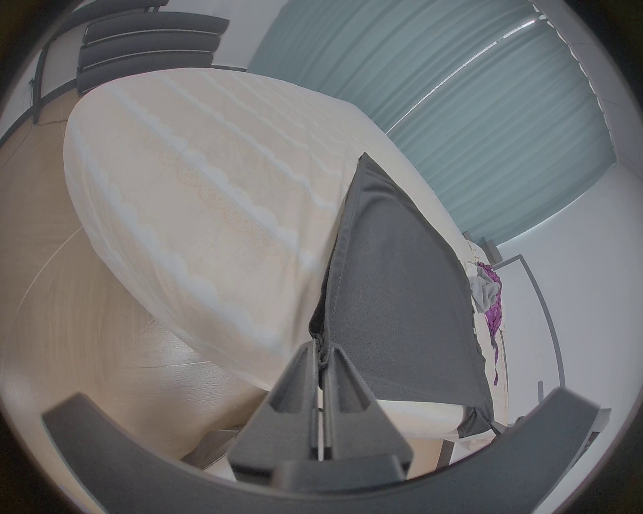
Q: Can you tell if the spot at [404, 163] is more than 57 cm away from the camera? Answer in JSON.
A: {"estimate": true}
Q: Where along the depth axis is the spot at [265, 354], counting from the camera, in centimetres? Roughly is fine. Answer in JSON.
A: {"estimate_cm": 12}
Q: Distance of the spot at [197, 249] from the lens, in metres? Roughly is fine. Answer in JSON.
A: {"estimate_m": 0.11}
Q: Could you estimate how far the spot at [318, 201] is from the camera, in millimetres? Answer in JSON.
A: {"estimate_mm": 198}
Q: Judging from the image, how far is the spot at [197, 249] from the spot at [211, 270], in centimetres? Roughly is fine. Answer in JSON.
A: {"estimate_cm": 2}
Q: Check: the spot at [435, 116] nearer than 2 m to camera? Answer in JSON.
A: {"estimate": true}
